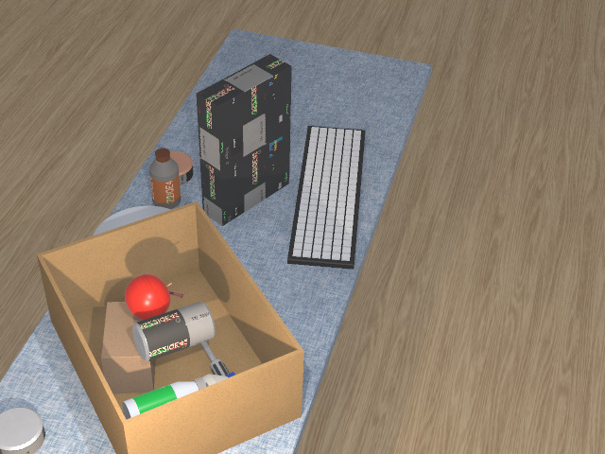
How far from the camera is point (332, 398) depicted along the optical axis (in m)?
2.525

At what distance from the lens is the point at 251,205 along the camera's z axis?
2.058 meters

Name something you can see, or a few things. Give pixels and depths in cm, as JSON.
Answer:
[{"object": "box", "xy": [245, 138], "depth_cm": 192.7}, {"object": "can", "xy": [173, 331], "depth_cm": 160.6}]

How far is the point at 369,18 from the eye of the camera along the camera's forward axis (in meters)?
3.879

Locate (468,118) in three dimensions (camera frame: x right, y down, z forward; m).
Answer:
(0.567, -0.370, 3.414)

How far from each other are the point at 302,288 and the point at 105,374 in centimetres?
42.3

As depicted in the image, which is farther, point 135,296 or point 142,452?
point 135,296

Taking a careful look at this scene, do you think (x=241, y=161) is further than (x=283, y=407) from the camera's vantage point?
Yes

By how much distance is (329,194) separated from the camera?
2075 mm

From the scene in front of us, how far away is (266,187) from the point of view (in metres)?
2.064

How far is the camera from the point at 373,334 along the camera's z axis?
2686mm

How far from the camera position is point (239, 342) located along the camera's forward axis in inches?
70.45

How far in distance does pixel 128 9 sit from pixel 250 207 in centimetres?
207.4

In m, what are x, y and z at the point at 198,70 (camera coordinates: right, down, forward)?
(-0.375, -0.562, 3.588)

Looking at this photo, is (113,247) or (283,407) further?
(113,247)

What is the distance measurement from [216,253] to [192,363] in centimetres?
20.0

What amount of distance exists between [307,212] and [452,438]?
0.771m

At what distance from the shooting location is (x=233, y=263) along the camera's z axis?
1716mm
